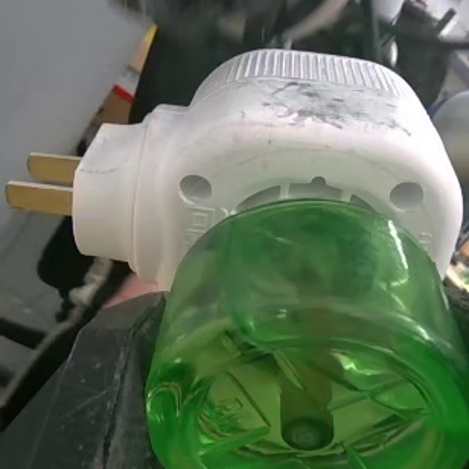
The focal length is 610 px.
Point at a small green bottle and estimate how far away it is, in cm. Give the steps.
Pixel: (312, 398)
Edges: (153, 362), (468, 362)
Size in pixels = 468 - 153 = 315 px
Real size: about 4.0 cm
Distance = focal length * real size / size in pixels = 610 * 4.0 / 315 = 7.7 cm
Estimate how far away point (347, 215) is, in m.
0.089
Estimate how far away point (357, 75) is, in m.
0.116
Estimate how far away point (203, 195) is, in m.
0.106
